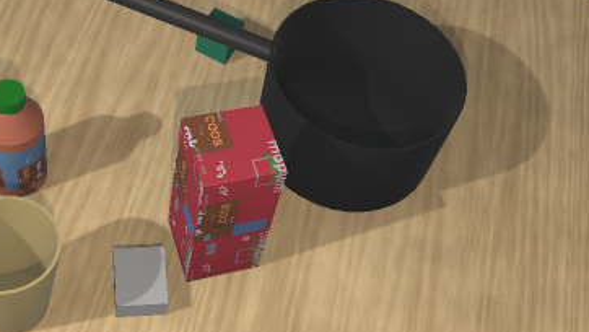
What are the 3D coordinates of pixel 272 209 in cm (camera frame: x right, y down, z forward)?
(-2.0, 3.8, 83.3)

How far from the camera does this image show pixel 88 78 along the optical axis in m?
1.01

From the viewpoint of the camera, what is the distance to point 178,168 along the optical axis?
0.84 metres

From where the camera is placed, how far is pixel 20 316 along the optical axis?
0.80 metres

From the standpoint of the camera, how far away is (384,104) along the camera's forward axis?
106.0 cm

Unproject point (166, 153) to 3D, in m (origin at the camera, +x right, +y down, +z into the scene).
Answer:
(-0.132, -0.013, 0.978)

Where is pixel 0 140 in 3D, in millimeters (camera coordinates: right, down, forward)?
(-262, -23, 844)

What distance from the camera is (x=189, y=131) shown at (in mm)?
790

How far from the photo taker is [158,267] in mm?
879

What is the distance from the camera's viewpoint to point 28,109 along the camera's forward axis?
0.85m

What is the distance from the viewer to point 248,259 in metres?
0.90

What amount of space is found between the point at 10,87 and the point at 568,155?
2.000 ft

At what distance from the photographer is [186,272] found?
2.930 feet
